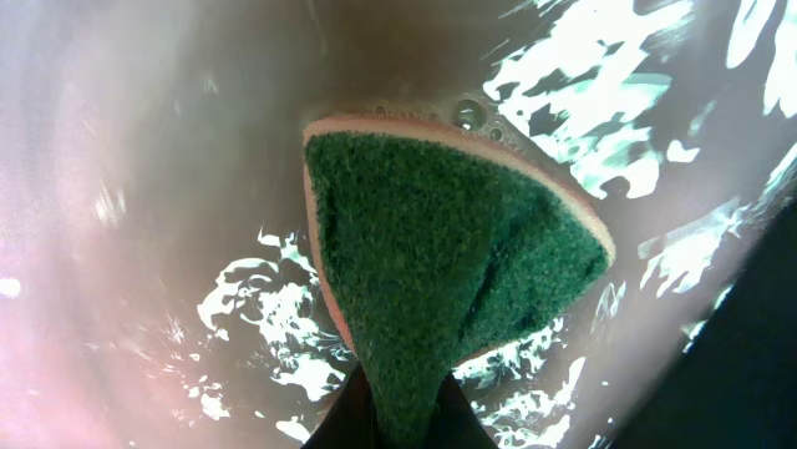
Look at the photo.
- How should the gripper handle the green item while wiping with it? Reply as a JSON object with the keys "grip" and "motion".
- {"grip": "firm enough to stop it slipping", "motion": "slow strokes with light, even pressure"}
- how do i move the hand so it points straight at the green sponge at x=435, y=261, left/right and up/down
Roughly is fine.
- Right by 1 cm, up by 3 cm.
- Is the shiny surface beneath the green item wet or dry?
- Wet
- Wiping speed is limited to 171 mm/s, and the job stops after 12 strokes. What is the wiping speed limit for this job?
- 171 mm/s
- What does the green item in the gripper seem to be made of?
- It seems to be a soft, fuzzy, fabric-like material with a peach-coloured layer behind it.
